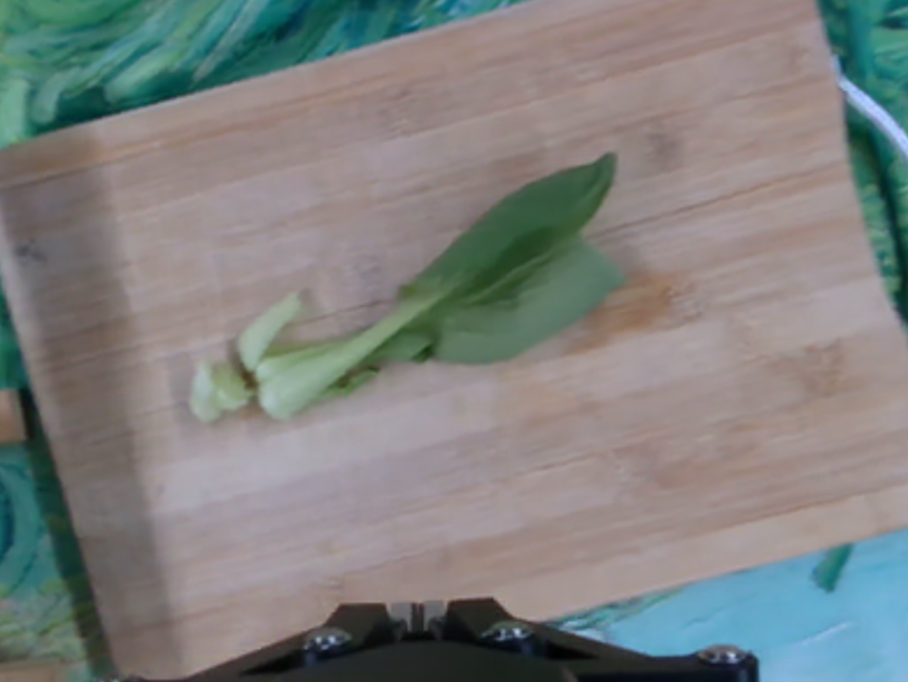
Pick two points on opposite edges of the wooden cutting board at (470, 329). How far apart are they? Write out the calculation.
Actual span ≈ 33.5 cm
Edges: (51, 445), (861, 223)
Span in pixels = √((861 − 51)² + (445 − 223)²) = 840 px
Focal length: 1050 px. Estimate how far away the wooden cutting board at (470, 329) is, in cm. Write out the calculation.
Distance = focal length × actual span ÷ span in pixels = 1050 × 33.5 ÷ 840 = 41.9 cm
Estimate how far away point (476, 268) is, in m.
0.40
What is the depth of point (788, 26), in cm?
41.3
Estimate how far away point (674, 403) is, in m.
0.42
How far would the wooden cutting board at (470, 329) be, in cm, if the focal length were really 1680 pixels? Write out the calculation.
Distance = focal length × actual span ÷ span in pixels = 1680 × 33.5 ÷ 840 = 67.0 cm
